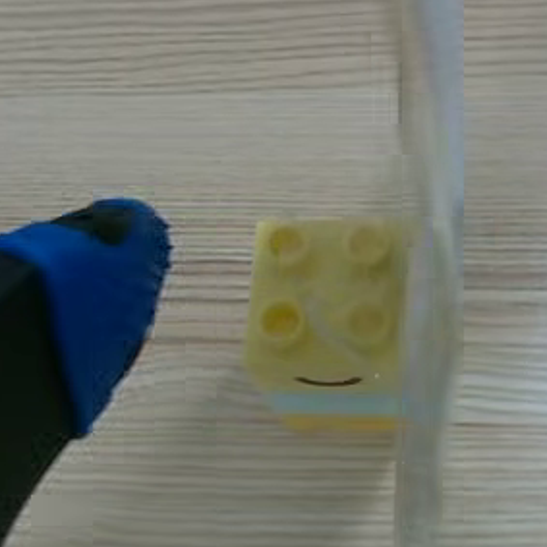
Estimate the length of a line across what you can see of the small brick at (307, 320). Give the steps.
True span ≈ 3.4 cm
Edges: (248, 318), (403, 325)
Span in pixels = √((403 − 248)² + (325 − 318)²) = 155 px
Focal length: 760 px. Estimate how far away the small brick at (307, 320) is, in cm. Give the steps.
Distance from the camera = focal length × true span ÷ span in pixels = 760 × 3.4 ÷ 155 = 16.7 cm
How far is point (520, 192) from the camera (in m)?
0.23
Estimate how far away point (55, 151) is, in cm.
26.9
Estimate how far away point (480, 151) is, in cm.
24.4
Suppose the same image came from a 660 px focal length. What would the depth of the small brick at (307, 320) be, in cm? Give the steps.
Distance from the camera = focal length × true span ÷ span in pixels = 660 × 3.4 ÷ 155 = 14.5 cm
